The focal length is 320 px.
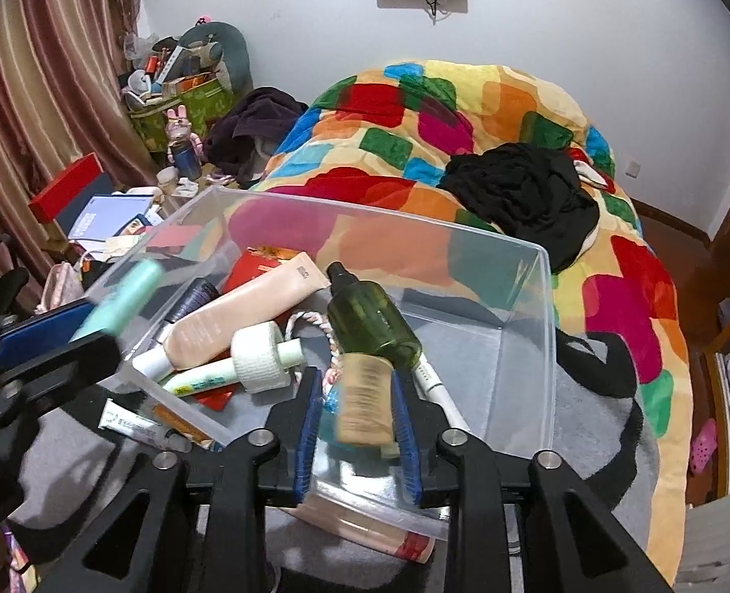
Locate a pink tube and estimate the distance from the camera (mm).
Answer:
(370, 529), 118 mm

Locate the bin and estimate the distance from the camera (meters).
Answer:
(539, 370), 0.119 meters

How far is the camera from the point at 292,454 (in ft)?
0.240

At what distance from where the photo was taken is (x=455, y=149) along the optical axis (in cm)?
62.4

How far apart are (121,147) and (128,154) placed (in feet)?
0.227

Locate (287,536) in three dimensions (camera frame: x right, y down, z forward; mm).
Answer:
(-38, 123, 124)

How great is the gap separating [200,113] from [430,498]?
5.745 feet

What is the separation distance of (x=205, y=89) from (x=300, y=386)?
5.746ft

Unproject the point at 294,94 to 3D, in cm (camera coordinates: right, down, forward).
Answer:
(-38.3, -113.6, 148.9)

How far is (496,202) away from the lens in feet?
1.523

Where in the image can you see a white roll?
(257, 357)

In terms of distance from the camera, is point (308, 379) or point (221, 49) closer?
point (308, 379)

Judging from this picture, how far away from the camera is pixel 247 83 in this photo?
1384mm

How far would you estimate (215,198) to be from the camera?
0.234m

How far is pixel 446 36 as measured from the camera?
1.063 m

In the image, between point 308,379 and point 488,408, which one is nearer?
point 308,379

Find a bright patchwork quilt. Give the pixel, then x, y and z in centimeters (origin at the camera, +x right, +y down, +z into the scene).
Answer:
[462,129], at (22.5, -38.0, 62.8)

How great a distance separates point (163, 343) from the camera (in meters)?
0.168

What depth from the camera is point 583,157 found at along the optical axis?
57.8 centimetres

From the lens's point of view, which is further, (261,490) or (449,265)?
(449,265)

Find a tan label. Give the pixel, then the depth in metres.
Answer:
(365, 400), 0.114 metres

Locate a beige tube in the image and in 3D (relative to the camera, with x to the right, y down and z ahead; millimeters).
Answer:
(242, 314), at (-78, 11, 192)

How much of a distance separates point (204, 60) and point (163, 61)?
0.282 meters
